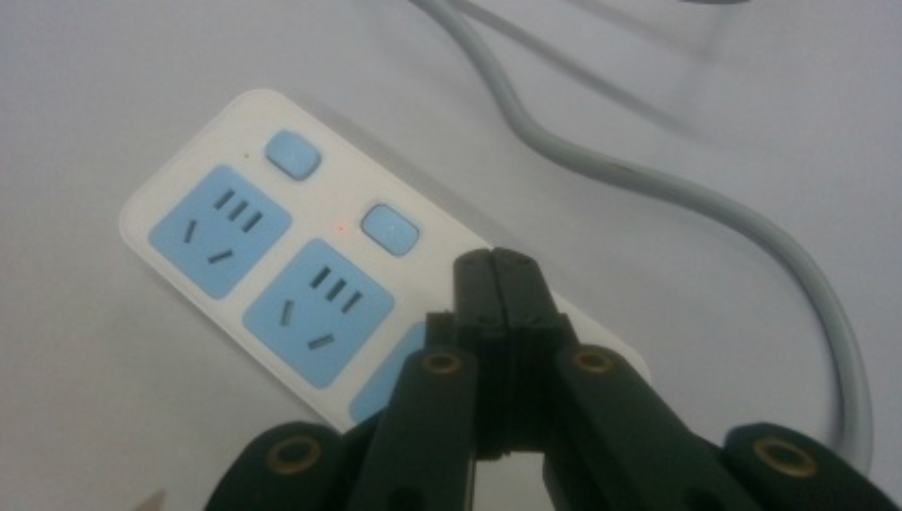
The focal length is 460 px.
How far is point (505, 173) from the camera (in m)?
0.184
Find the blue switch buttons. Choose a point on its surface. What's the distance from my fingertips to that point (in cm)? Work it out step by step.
Where the fingertips would meet: at (486, 282), depth ~ 11.2 cm
Blue switch buttons: at (390, 228), depth ~ 14.6 cm
Ahead = object depth - fingertip depth = 14.6 - 11.2 = 3.4 cm
Right of the fingertips ~ -2.8 cm
Down from the fingertips ~ -1.5 cm
Distance = sqrt(ahead**2 + right**2 + down**2) = sqrt(3.4**2 + (-2.8)**2 + (-1.5)**2) = 4.7 cm
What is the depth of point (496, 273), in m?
0.103
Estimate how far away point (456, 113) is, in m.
0.192
